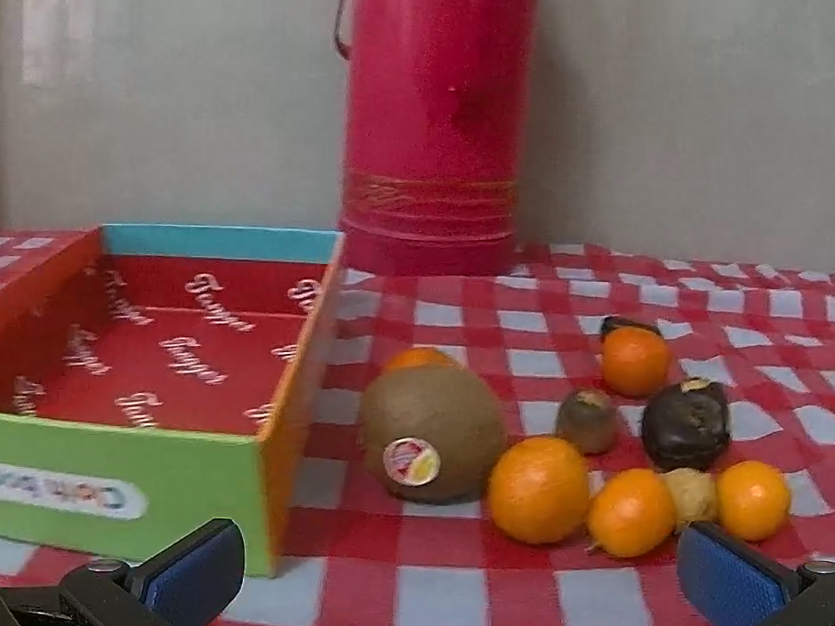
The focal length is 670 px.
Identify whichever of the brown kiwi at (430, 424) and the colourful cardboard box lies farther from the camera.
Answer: The colourful cardboard box.
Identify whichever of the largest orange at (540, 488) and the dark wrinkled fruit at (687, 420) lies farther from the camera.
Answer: The dark wrinkled fruit.
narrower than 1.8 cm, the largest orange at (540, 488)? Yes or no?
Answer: No.
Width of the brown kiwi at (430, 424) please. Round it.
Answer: 6 cm.
